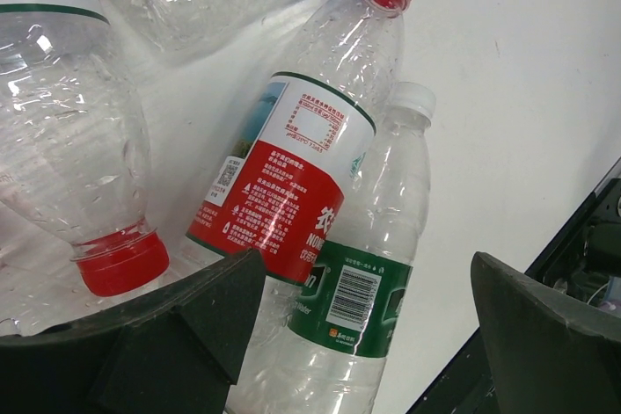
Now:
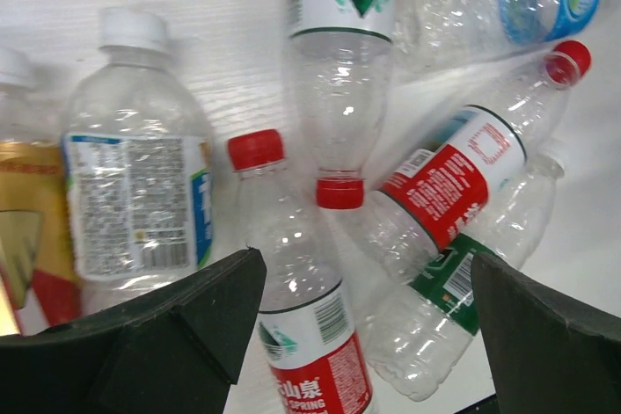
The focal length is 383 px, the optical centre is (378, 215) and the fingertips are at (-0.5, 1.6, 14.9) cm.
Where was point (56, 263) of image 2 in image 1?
out of view
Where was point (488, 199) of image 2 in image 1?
[342, 194]
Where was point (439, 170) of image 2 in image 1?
[256, 182]
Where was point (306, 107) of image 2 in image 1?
out of view
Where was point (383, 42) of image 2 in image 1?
[77, 19]
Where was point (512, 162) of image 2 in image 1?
[354, 136]
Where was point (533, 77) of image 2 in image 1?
[349, 11]
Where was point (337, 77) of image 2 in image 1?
[15, 101]
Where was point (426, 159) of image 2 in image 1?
[235, 172]
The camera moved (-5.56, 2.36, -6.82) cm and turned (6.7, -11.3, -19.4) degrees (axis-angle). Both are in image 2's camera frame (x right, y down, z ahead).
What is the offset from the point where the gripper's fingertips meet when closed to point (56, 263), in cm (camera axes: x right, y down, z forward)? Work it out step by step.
Same point in image 1: out of view, so can't triangulate
Depth: about 18.0 cm
Right of the camera: about -15.4 cm
Down from the camera: about 2.3 cm
Offset = (right, down, depth) - fingertips = (-15.4, 2.3, 18.0) - (-0.5, 1.6, 14.9) = (-14.9, 0.7, 3.1) cm
Is that point where the fingertips would close? no
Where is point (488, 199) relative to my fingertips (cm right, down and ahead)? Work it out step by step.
Same point in image 1: (342, 194)
Lens distortion: small
Corrected for the turn = (342, 194) rotated by (-6.7, 11.3, 19.4) degrees = (418, 240)
Shift in x = 418 - 488 = -70 px
Pixels from centre = 418 - 378 = 40 px
Depth = (focal length * move right - pixels from centre * move ahead) / shift = (383 * (-5.56) - 40 * (-6.82)) / (-70) = (-2129.48 - (-272.8)) / (-70) = -1856.68 / (-70) = 26.5 cm
Right of the camera = (x - centre x) * depth / focal length = (488 - 378) * 26.5 / 383 = 7.6 cm
Down from the camera = (y - centre y) * depth / focal length = (199 - 215) * 26.5 / 383 = -1.1 cm
Offset = (right, down, depth) - fingertips = (7.6, -1.1, 26.5) - (-0.5, 1.6, 14.9) = (8.1, -2.7, 11.6) cm
Is that point where the fingertips would close? no
